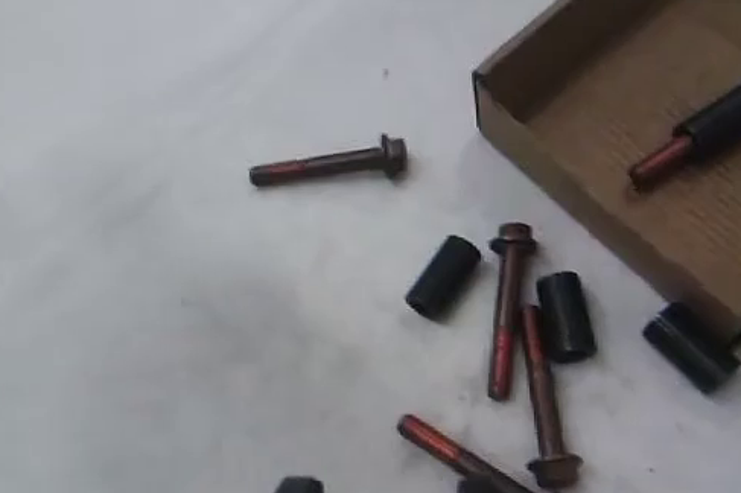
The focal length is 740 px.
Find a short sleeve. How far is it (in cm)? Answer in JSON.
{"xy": [443, 274], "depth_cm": 30.6}
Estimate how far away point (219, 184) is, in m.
0.354
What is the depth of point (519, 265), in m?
0.308
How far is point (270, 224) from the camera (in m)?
0.343
